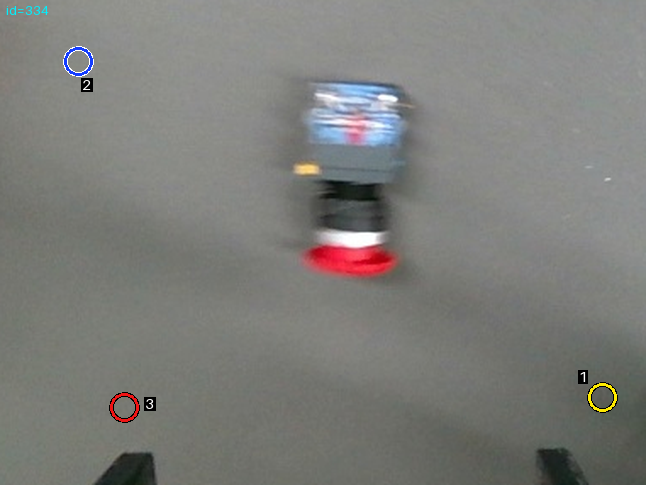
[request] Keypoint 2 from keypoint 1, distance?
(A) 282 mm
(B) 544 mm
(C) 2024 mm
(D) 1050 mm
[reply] (A)
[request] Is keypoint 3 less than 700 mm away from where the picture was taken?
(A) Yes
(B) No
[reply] (A)
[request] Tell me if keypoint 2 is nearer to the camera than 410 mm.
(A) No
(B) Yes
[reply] (B)
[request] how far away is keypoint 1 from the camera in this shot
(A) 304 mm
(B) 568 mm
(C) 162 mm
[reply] (A)
